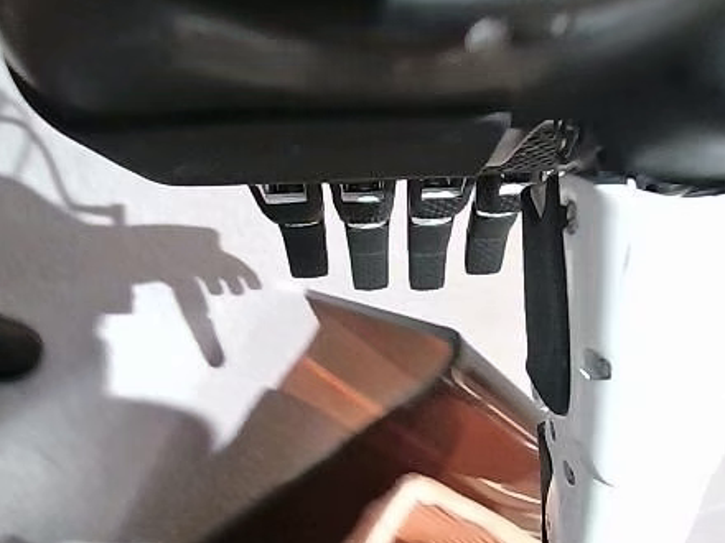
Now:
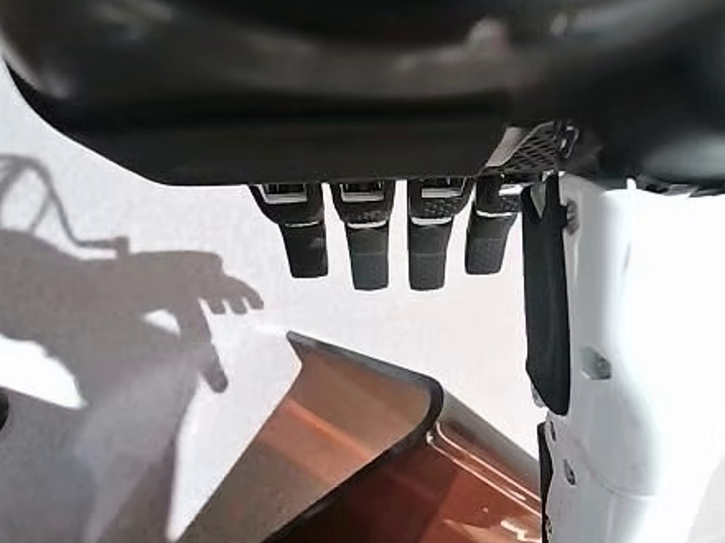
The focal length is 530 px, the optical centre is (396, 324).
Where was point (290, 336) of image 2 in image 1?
[309, 294]
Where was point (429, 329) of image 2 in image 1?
[442, 294]
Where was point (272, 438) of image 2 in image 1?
[290, 392]
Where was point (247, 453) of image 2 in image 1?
[267, 404]
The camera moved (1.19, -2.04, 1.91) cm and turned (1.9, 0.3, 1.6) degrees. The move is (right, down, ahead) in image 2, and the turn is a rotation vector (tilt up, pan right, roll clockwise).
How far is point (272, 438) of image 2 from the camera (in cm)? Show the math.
In image 1: (290, 392)
Lens distortion: small
Corrected for the turn = (290, 392) rotated by (-1.9, -0.3, -1.6) degrees = (289, 413)
Shift in y = 413 - 438 = -25 px
Pixels from centre = 413 - 324 = 89 px
Depth = (focal length × move down - pixels from centre × move ahead) / shift = (530 × (-2.04) - 89 × 1.91) / (-25) = (-1081.2 - 169.99) / (-25) = -1251.19 / (-25) = 50.0 cm
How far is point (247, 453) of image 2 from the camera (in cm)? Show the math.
In image 1: (267, 404)
Lens distortion: small
Corrected for the turn = (267, 404) rotated by (-1.9, -0.3, -1.6) degrees = (266, 426)
Shift in y = 426 - 453 = -27 px
Pixels from centre = 426 - 324 = 102 px
Depth = (focal length × move down - pixels from centre × move ahead) / shift = (530 × (-2.04) - 102 × 1.91) / (-27) = (-1081.2 - 194.82) / (-27) = -1276.02 / (-27) = 47.3 cm
